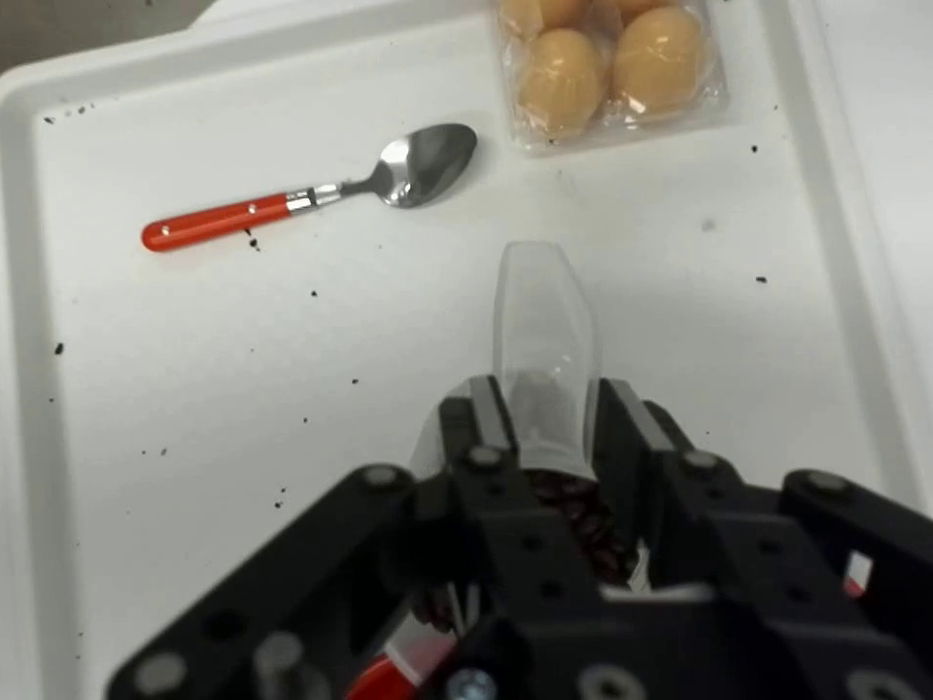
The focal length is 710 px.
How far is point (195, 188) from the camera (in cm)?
40.3
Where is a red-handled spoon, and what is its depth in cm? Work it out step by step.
Pixel: (267, 207)
Opposite edges: (206, 241), (475, 148)
Span in pixels = √((475 − 206)² + (241 − 148)²) = 285 px
Actual span ≈ 15.7 cm
Depth = focal length × actual span ÷ span in pixels = 710 × 15.7 ÷ 285 = 39.1 cm
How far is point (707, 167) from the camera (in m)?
0.369
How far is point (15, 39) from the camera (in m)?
1.296
